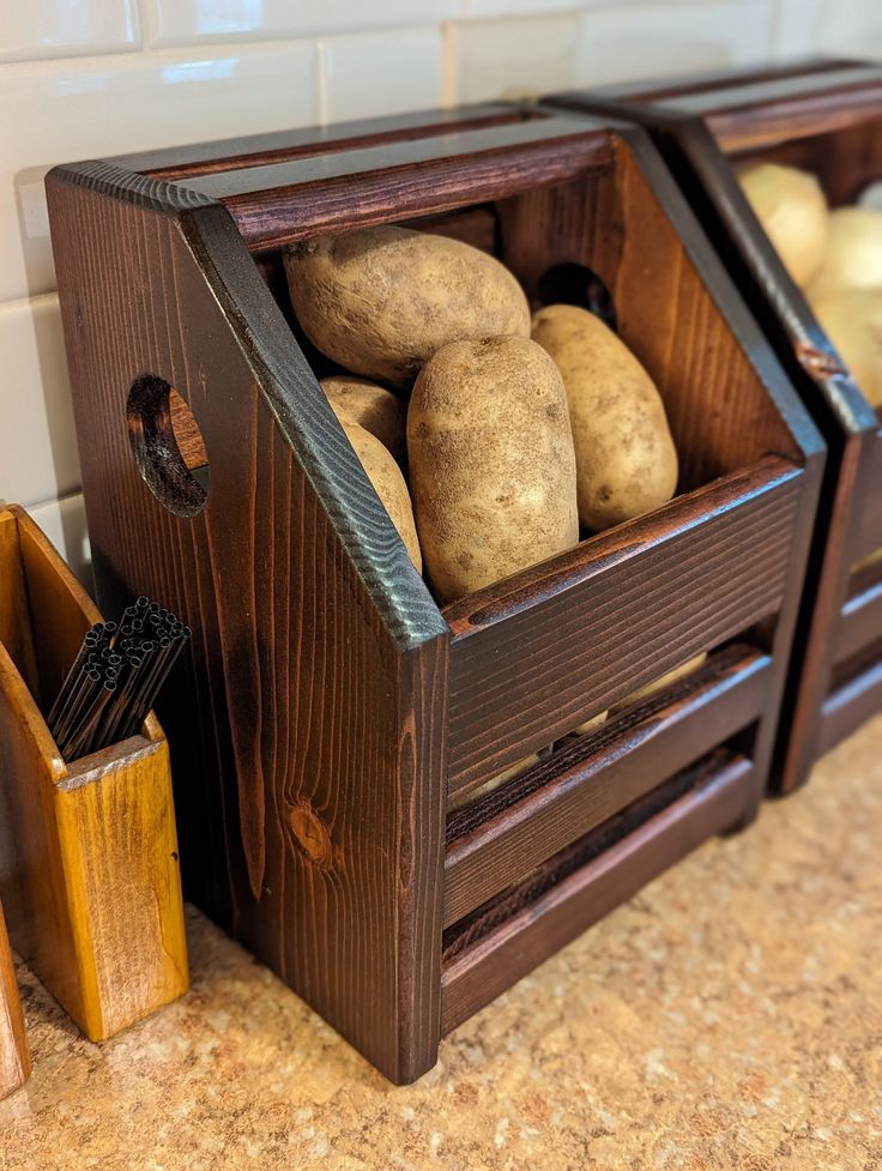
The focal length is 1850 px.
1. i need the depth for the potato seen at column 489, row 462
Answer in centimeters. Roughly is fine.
77 centimeters
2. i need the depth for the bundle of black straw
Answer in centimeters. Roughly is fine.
71 centimeters
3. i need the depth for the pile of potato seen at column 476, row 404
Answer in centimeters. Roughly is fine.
77 centimeters
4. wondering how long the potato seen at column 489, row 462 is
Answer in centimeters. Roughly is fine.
10 centimeters
